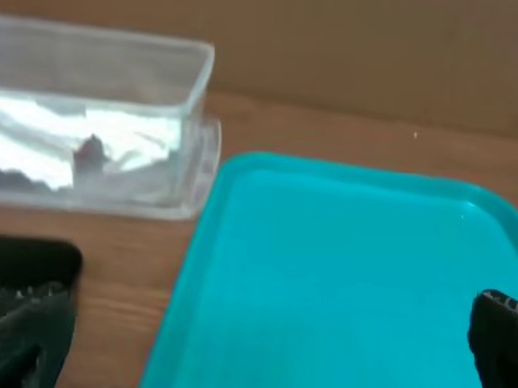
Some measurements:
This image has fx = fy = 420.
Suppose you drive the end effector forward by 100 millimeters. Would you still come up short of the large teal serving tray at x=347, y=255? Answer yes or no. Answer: yes
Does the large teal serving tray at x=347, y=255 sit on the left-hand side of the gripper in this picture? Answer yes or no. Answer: no
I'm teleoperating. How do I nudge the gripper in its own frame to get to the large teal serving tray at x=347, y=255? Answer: right: 62 millimeters, down: 155 millimeters, forward: 208 millimeters
